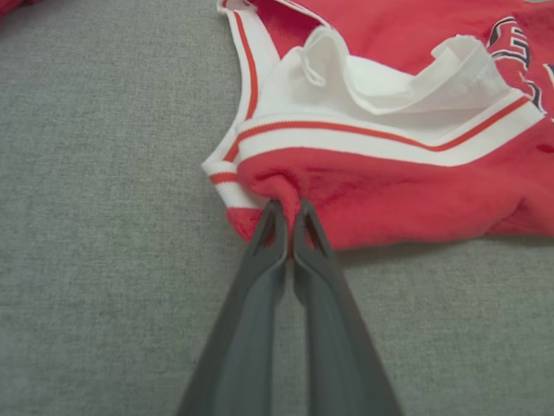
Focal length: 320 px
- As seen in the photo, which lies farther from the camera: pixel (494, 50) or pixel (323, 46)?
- pixel (494, 50)
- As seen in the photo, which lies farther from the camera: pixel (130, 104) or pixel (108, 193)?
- pixel (130, 104)
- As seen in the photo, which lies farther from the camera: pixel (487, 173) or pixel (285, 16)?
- pixel (285, 16)
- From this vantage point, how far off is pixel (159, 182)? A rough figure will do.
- 13 cm
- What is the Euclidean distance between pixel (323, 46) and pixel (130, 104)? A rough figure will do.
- 9 cm
